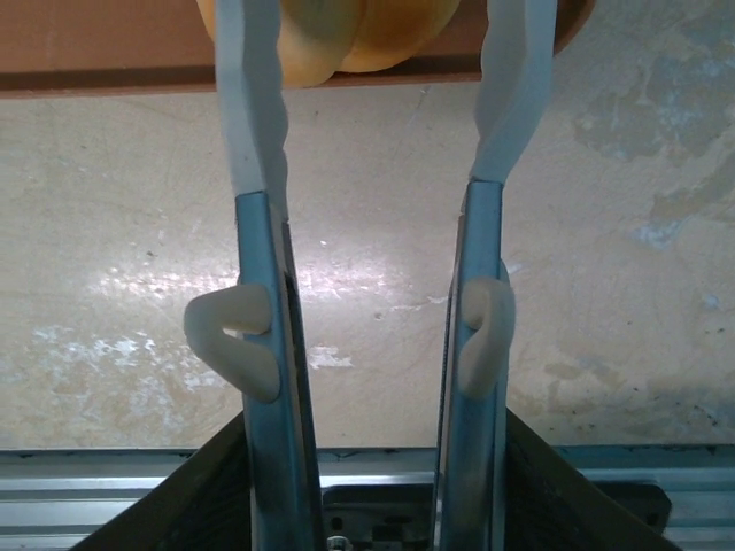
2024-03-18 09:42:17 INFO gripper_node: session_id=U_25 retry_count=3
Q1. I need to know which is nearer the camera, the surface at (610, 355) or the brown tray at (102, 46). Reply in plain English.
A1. Between the surface at (610, 355) and the brown tray at (102, 46), the one more in the foreground is the brown tray at (102, 46).

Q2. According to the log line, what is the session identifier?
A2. U_25

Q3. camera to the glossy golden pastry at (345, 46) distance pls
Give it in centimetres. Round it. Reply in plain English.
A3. Along the camera's viewing axis, the glossy golden pastry at (345, 46) is 14 centimeters out.

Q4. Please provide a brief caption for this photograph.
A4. Gripper fingers approaching a brown tray

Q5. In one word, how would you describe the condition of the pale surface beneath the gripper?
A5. Worn

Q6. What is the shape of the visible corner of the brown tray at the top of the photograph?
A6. The visible corner of the tray is rounded.

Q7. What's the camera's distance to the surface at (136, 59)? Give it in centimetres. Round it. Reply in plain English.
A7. The z-distance from the camera to the surface at (136, 59) is 17 centimeters.

